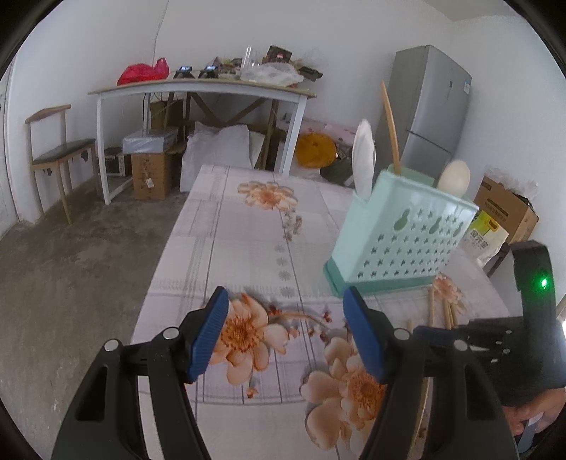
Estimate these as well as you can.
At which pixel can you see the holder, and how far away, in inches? [399, 233], 7.8 in
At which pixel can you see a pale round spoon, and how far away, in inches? [454, 178], 7.5 in
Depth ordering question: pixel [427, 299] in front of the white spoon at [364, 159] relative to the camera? No.
